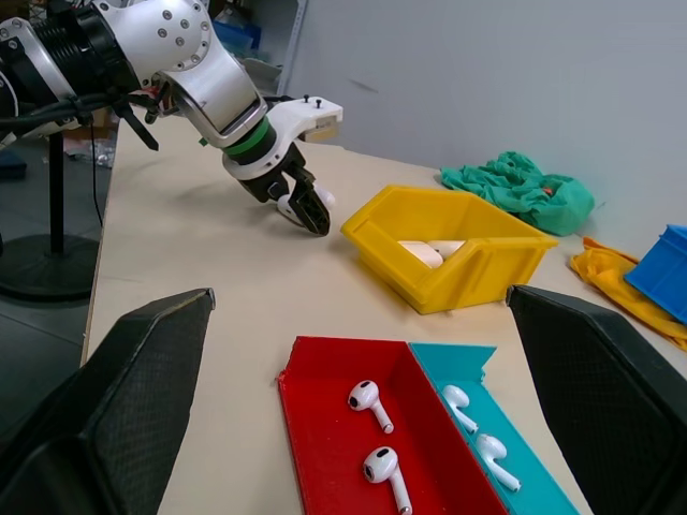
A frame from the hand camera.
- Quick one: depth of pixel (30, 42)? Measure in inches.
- ~10.4 inches
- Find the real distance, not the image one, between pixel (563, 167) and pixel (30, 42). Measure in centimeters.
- ~92.1 centimeters
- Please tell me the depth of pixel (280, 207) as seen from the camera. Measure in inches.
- ~18.3 inches
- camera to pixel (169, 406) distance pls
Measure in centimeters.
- ~7.4 centimeters
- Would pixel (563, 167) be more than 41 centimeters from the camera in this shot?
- yes
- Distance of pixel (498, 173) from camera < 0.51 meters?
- no
